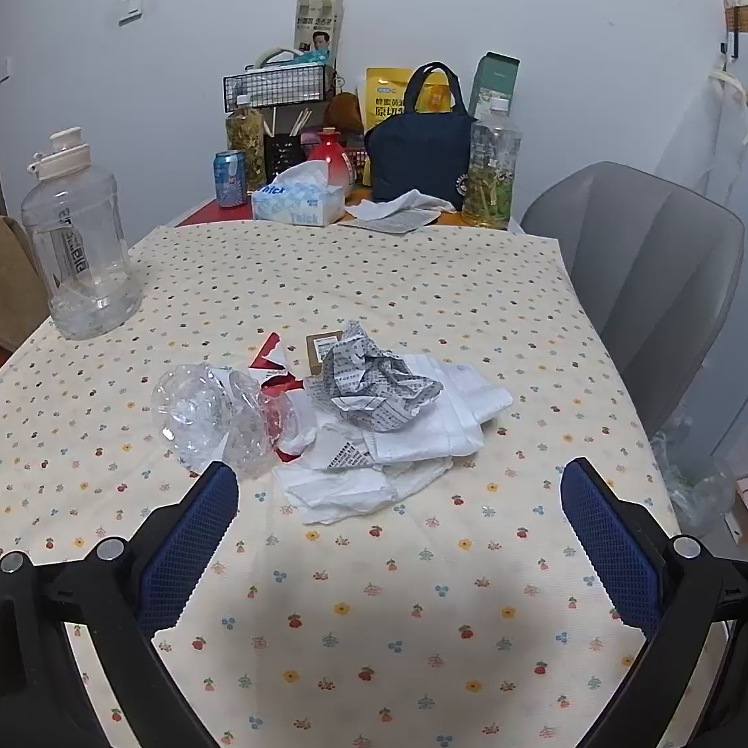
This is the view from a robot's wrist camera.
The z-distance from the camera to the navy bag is 68.2 centimetres.
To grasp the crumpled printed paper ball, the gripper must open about 6.3 centimetres.
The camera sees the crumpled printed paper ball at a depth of 23.8 centimetres.
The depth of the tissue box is 60.3 centimetres.
